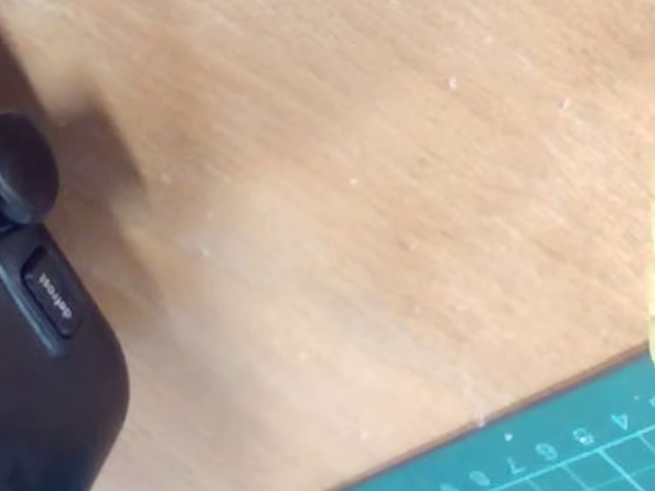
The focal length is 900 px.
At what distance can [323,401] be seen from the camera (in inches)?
14.06

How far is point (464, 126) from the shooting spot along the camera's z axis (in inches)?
11.11

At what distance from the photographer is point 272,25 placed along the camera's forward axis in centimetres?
27.6

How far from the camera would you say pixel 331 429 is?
366 mm

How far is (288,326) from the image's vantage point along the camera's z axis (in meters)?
0.340

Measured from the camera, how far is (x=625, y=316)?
1.007ft

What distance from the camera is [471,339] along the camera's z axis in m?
0.325

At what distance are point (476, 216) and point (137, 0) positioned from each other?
125 mm

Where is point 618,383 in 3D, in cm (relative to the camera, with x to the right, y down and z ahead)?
(9.3, 4.5, 32.0)

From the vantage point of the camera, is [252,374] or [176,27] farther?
[252,374]

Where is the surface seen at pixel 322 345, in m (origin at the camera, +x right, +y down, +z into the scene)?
(-0.001, 0.037, 0.341)

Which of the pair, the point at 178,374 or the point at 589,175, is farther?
the point at 178,374

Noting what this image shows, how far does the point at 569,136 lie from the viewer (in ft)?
0.909

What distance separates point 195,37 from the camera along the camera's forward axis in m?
0.283

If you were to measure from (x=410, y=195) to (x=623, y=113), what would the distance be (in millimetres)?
63

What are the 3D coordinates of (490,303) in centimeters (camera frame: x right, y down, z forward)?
(5.3, 1.9, 31.5)

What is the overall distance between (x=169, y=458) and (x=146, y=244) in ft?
0.385

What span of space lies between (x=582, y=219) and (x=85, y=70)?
162 mm

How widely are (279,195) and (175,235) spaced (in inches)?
1.79

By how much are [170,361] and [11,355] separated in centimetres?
10.9
